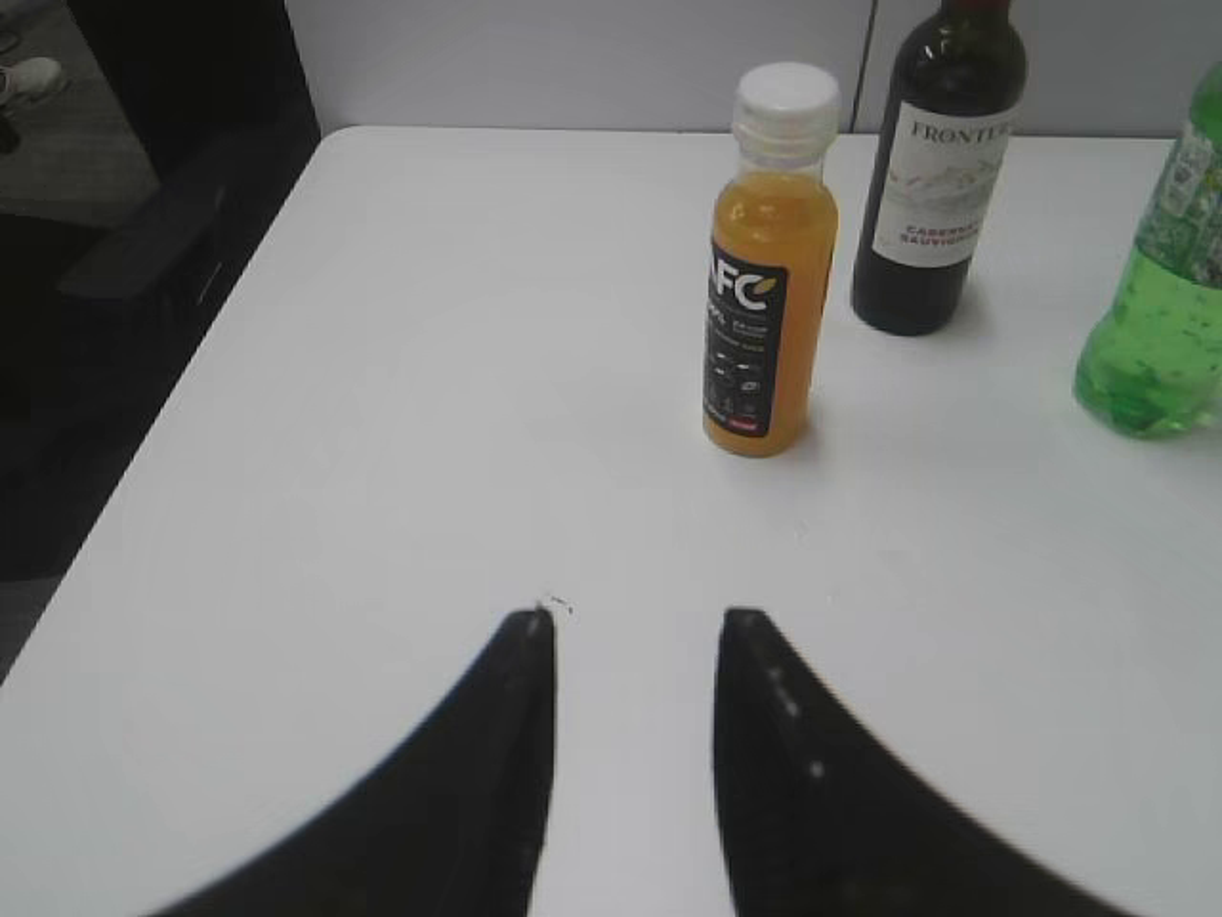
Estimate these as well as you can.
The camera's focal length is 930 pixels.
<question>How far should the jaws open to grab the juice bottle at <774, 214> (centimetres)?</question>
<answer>4.9 centimetres</answer>
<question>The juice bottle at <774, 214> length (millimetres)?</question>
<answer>184 millimetres</answer>
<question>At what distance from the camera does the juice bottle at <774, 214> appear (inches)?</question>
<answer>14.7 inches</answer>
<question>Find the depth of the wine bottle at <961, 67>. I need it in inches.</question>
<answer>16.5 inches</answer>
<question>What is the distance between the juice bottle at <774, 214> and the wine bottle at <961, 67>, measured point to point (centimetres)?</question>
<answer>12.7 centimetres</answer>
